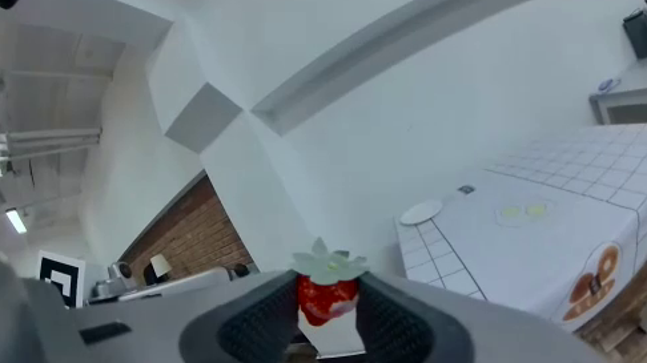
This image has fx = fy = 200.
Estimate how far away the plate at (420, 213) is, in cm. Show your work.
Physical size ≈ 16.1 cm
Opposite edges: (399, 222), (442, 203)
Size in pixels = √((442 - 399)² + (222 - 203)²) = 47 px
Depth = focal length · physical size / size in pixels = 200 · 16.1 / 47 = 68.5 cm
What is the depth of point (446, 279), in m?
0.31
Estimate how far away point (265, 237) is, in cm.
91.3
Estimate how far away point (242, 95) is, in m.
0.87
